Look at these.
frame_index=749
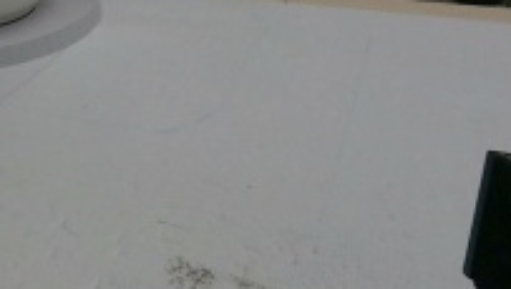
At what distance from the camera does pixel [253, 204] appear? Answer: 250 mm.
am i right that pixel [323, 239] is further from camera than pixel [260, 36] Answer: No.
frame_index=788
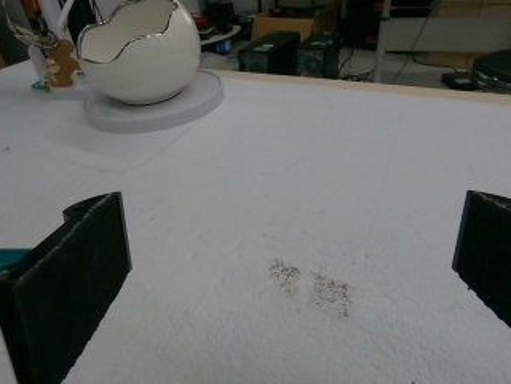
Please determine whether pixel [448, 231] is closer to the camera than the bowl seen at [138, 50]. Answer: Yes.
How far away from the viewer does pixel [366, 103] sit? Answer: 384 mm.
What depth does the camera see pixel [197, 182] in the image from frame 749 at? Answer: 261 mm.
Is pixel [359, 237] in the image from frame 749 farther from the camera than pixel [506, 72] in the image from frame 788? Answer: No.
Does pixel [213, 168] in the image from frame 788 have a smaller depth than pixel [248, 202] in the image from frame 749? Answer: No.
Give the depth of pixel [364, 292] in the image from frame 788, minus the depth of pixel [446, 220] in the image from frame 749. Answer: -56 mm.
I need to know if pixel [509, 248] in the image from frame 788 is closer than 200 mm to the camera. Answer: Yes.
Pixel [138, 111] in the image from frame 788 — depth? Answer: 379 mm.
